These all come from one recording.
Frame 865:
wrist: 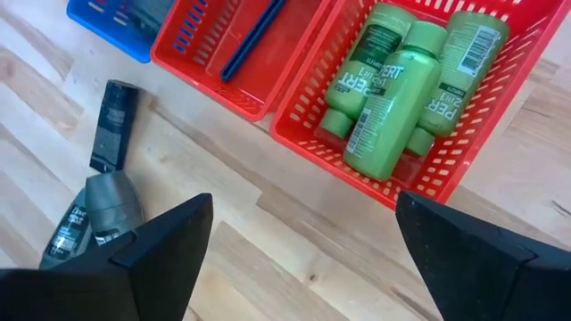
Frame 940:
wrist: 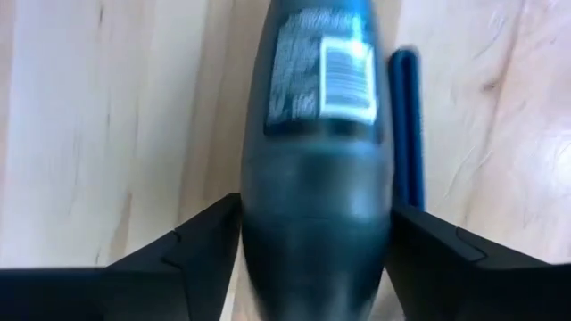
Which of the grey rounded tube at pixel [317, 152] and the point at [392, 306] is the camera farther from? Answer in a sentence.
Of the grey rounded tube at pixel [317, 152] and the point at [392, 306], the more remote from the camera is the point at [392, 306].
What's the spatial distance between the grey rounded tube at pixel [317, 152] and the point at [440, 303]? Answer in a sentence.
Between the grey rounded tube at pixel [317, 152] and the point at [440, 303], the distance is 4.6 cm.
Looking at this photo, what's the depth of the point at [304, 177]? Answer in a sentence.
The point at [304, 177] lies at roughly 7.3 cm from the camera.
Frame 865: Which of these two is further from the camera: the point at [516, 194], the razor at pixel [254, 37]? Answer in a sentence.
Of the pair the point at [516, 194] and the razor at pixel [254, 37], the one farther out is the razor at pixel [254, 37].
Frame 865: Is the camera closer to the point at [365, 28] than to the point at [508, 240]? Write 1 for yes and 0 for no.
0
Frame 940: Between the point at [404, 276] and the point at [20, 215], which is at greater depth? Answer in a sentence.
From the camera's viewpoint, the farther of the point at [404, 276] and the point at [20, 215] is the point at [20, 215].
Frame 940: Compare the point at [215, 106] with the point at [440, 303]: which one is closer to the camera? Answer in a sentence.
Of the point at [215, 106] and the point at [440, 303], the shallower in depth is the point at [440, 303].
